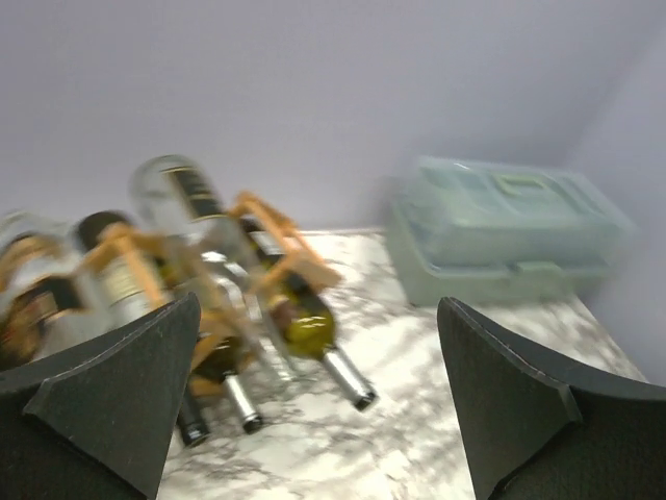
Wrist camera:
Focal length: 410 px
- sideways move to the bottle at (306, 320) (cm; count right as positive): -2.7
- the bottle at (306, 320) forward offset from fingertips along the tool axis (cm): 16.2
